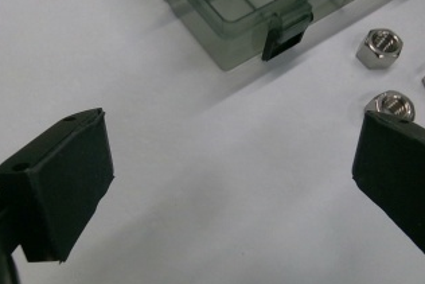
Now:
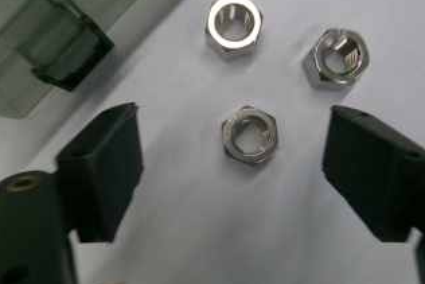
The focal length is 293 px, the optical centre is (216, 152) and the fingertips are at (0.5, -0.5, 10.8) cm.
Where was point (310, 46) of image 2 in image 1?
out of view
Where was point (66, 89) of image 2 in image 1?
[263, 59]
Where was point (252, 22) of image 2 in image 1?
[394, 45]
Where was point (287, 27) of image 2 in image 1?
[412, 58]
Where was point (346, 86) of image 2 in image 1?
out of view
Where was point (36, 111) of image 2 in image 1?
[235, 69]
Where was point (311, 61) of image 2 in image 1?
out of view
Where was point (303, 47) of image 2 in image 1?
[423, 70]
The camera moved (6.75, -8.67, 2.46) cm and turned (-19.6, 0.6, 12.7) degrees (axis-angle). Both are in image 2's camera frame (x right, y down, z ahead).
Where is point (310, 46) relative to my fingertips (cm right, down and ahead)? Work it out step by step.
Match in image 1: out of view, so can't triangulate
Estimated depth ~ 12.2 cm
Right of the camera = (x - centre x) * depth / focal length = (310 - 216) * 12.2 / 293 = 3.9 cm
Down from the camera = (y - centre y) * depth / focal length = (46 - 152) * 12.2 / 293 = -4.4 cm
From the fingertips = (right, down, depth) - fingertips = (3.9, -4.4, 12.2) - (0.5, -0.5, 10.8) = (3.4, -3.9, 1.4) cm
Would the fingertips close on that exact spot? no
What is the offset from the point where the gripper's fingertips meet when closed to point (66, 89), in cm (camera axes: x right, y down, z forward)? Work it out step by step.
Match in image 1: (263, 59)
Lens distortion: small
Corrected for the turn = (263, 59) rotated by (19.6, -0.6, -12.7) degrees = (230, -80)
Disparity in y = -80 - 89 = -169 px
Pixels from centre = -80 - 152 = -232 px
Depth = (focal length * move down - pixels from centre * move ahead) / disparity = (293 * (-8.67) - (-232) * 2.46) / (-169) = (-2540.31 - (-570.72)) / (-169) = -1969.59 / (-169) = 11.7 cm
Right of the camera = (x - centre x) * depth / focal length = (66 - 216) * 11.7 / 293 = -6.0 cm
Down from the camera = (y - centre y) * depth / focal length = (89 - 152) * 11.7 / 293 = -2.5 cm
From the fingertips = (right, down, depth) - fingertips = (-6.0, -2.5, 11.7) - (0.5, -0.5, 10.8) = (-6.5, -2.0, 0.9) cm
Would the fingertips close on that exact spot? no
